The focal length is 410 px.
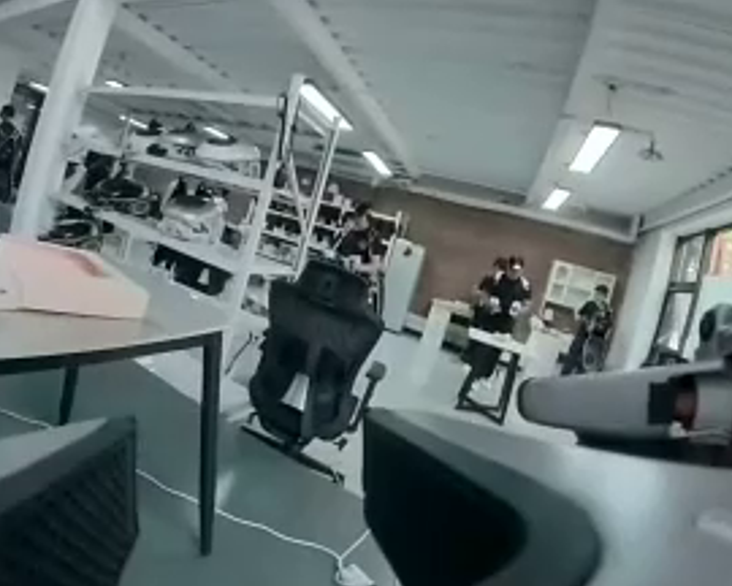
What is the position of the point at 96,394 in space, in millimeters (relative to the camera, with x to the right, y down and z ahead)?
(-1190, 516, 1605)

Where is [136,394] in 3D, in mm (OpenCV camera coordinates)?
(-1071, 534, 1776)

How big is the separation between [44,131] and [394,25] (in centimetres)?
279.2

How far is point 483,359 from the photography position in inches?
173.63

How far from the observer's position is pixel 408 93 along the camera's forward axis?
390.5cm

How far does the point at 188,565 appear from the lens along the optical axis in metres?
1.00

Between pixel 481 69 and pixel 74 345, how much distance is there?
3.43 m

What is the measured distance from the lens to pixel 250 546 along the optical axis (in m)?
1.19

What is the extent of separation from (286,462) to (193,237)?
4.338 feet

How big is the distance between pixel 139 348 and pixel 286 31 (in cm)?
334.3

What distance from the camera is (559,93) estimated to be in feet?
10.24

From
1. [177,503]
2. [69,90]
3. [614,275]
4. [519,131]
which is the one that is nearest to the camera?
[177,503]

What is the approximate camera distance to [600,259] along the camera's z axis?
5.43 meters

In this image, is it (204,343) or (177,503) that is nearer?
(204,343)

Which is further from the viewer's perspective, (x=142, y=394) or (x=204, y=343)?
(x=142, y=394)

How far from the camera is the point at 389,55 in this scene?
314.6 cm

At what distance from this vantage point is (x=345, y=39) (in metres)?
2.99

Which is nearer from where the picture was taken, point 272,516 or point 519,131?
point 272,516

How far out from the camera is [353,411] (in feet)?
6.42

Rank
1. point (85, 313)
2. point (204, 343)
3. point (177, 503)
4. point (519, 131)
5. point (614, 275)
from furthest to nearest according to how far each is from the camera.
point (614, 275) > point (519, 131) > point (177, 503) > point (204, 343) > point (85, 313)

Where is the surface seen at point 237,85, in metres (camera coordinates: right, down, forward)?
(-1.582, -2.700, 4.674)

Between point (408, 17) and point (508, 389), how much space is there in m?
3.43

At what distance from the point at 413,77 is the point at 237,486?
3.50 meters
